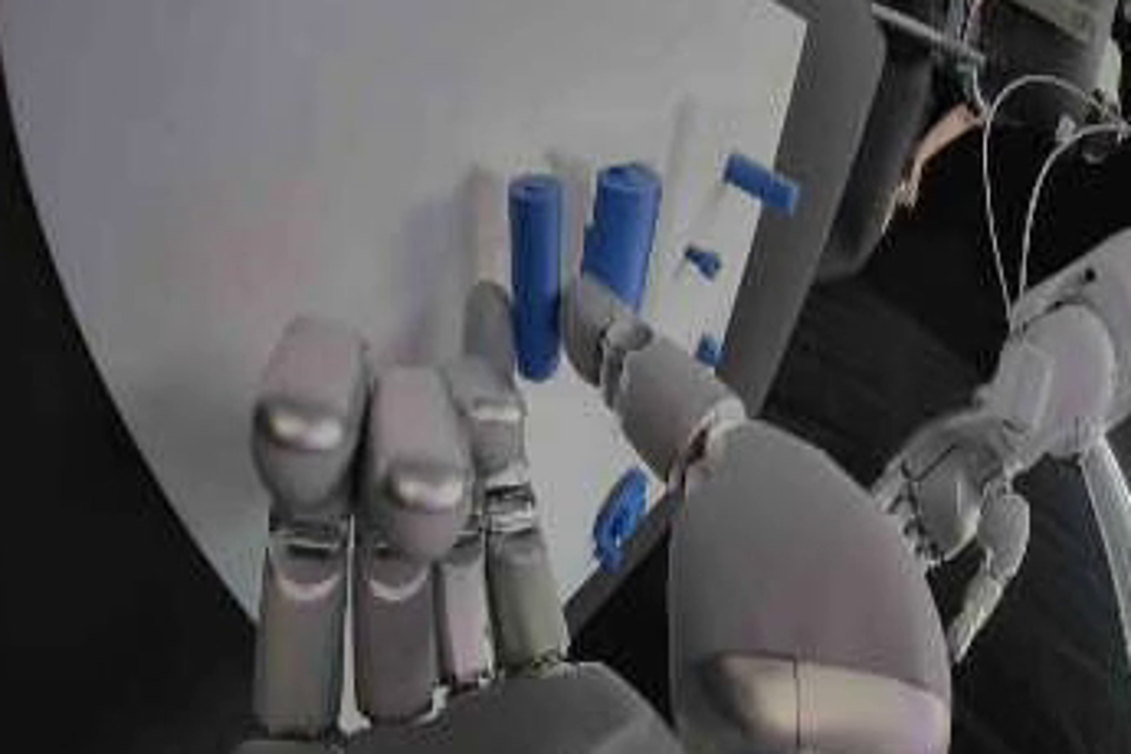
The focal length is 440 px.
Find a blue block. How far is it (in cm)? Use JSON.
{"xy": [621, 231], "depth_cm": 14.6}
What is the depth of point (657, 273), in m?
0.230
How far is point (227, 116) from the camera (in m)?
0.068
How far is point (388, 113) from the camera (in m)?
0.096
